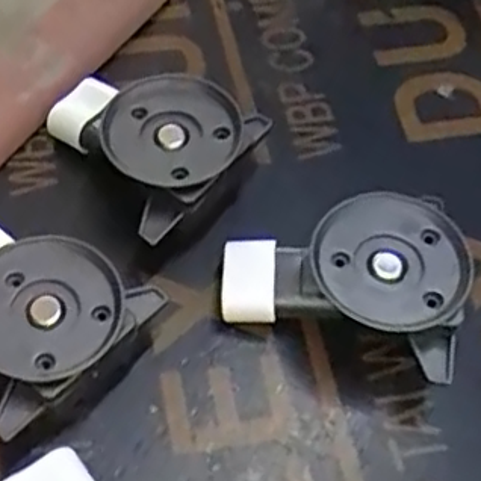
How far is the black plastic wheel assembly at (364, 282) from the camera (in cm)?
24.5
